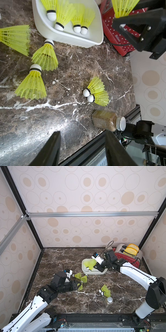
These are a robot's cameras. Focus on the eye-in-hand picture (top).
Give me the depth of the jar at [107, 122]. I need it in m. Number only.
0.311

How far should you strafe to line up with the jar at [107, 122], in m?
0.084 right

